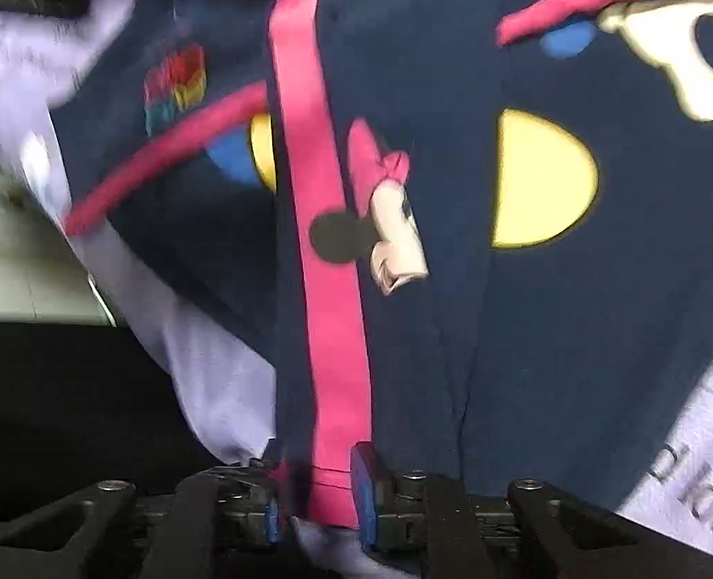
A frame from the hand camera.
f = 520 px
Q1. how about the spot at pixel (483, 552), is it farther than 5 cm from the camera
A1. yes

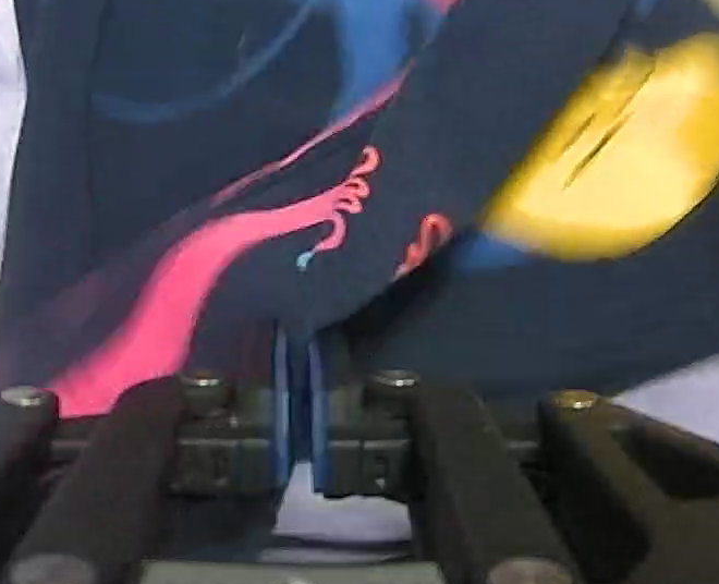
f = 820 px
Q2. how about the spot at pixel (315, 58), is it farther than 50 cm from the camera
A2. no

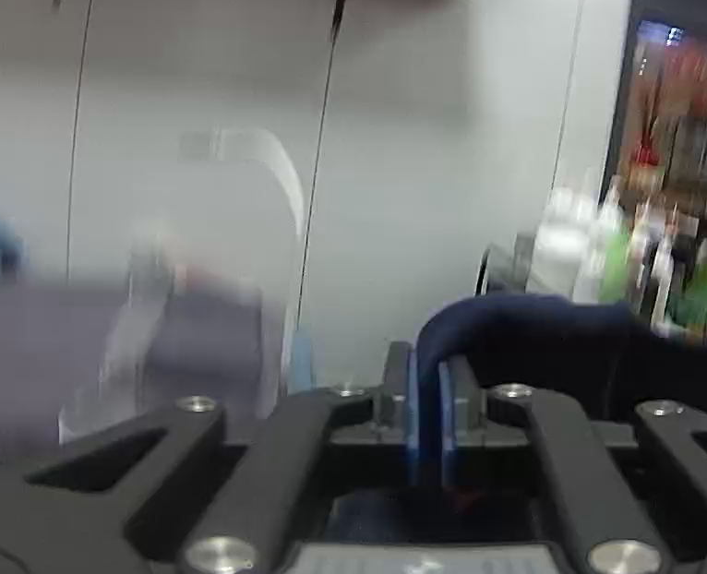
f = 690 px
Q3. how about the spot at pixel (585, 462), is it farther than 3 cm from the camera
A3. yes

